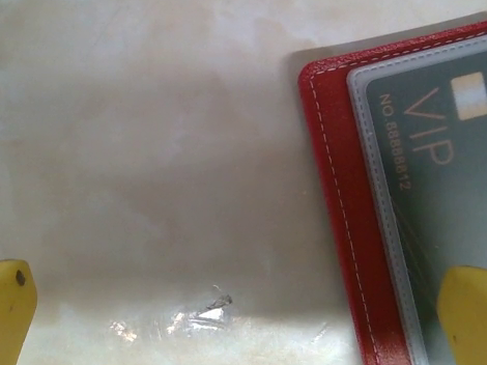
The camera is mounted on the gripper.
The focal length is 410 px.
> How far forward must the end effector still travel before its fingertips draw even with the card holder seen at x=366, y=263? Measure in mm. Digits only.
14
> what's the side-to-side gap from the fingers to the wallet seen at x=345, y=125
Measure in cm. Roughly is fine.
right 3
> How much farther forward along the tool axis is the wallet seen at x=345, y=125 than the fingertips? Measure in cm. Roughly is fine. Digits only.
3
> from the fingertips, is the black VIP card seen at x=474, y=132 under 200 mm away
Yes
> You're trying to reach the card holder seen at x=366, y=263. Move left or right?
right
